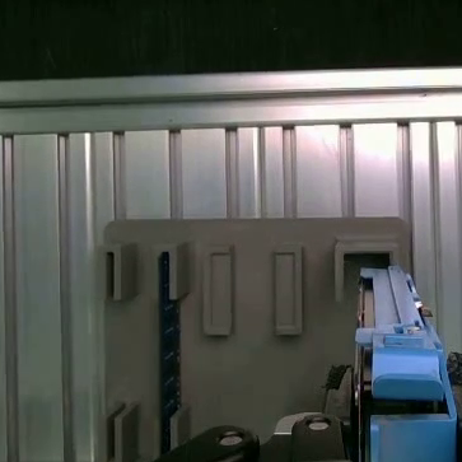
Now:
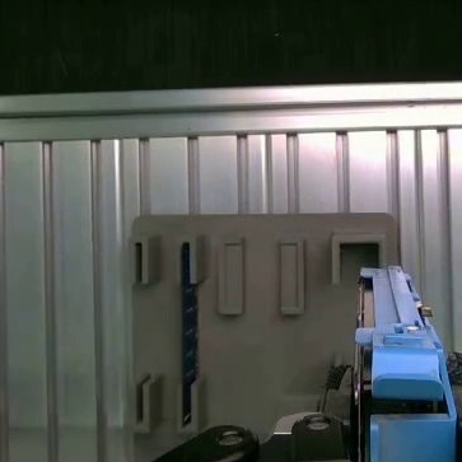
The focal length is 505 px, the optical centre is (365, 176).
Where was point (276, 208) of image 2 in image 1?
[271, 211]
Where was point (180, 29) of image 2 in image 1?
[174, 23]
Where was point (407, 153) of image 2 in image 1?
[421, 149]
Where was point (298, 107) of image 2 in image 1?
[295, 96]
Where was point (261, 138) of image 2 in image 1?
[253, 131]
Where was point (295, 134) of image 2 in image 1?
[293, 127]
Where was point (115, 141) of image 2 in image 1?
[85, 135]
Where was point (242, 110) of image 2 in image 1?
[231, 99]
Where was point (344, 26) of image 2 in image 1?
[345, 19]
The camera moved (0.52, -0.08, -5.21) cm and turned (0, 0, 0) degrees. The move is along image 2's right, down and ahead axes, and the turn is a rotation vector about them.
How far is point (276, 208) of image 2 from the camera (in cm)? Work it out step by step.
Match in image 1: (271, 211)
Lens distortion: small
Without the rotation = (271, 211) rotated by (0, 0, 0) degrees = (271, 211)
Shift in x = 271 - 276 = -5 px, too small to triangulate
Estimated depth ~ 39.7 cm
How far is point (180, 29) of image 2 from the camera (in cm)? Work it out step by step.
Match in image 1: (174, 23)
Lens distortion: small
Without the rotation = (174, 23) rotated by (0, 0, 0) degrees = (174, 23)
Shift in x = 174 - 180 = -6 px, too small to triangulate
Estimated depth ~ 121.6 cm
